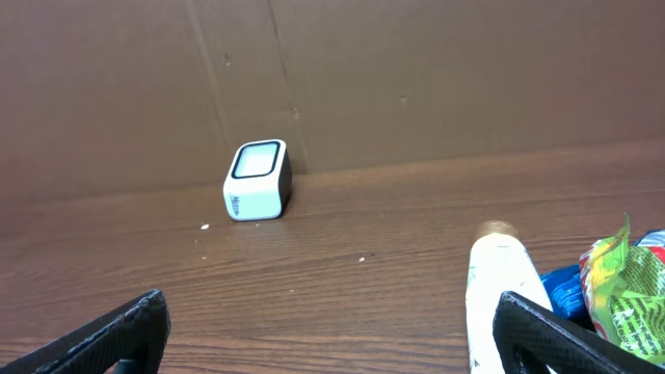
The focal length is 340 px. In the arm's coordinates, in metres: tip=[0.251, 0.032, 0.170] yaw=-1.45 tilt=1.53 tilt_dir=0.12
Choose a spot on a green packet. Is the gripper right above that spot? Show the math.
Green packet: pixel (621, 268)
Spot straight below the gripper: below the image
Offset right in the image ~ 0.180 m
Offset up in the image ~ 0.107 m
Image right, in the arm's axes = (cos(yaw), sin(yaw)) = (cos(-1.45), sin(-1.45)) = (0.121, -0.993)
Image up, in the arm's axes = (-sin(yaw), cos(yaw)) = (0.993, 0.121)
Move = offset right * image right + offset up * image up = 0.180 * (0.121, -0.993) + 0.107 * (0.993, 0.121) = (0.128, -0.166) m
Goal = tip + move = (0.251, 0.032) + (0.128, -0.166) = (0.379, -0.134) m
Distance to move = sqrt(0.128**2 + (-0.166)**2) = 0.210 m
Lined up (within 0.02 m)? 0.210 >= 0.02, so no
